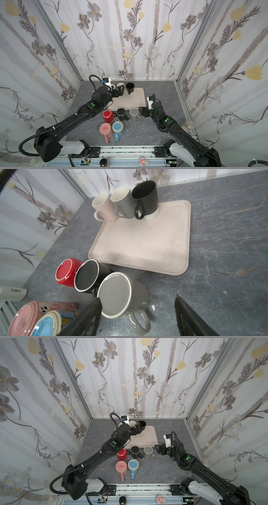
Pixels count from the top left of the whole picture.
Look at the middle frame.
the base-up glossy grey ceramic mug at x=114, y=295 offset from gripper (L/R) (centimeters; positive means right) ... -4.1
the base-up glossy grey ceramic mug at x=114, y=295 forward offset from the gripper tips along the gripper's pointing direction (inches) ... 2.4
